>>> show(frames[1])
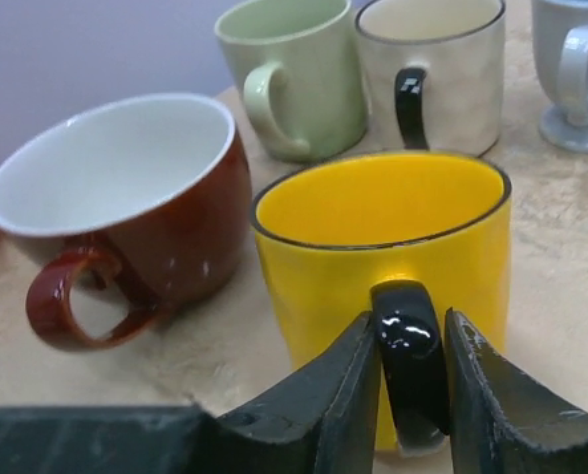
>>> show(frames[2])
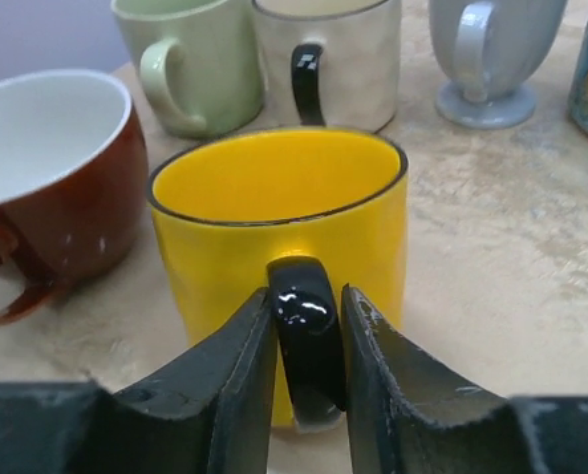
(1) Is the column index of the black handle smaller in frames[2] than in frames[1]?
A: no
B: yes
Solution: B
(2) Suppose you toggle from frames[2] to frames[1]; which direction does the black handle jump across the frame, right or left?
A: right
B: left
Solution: A
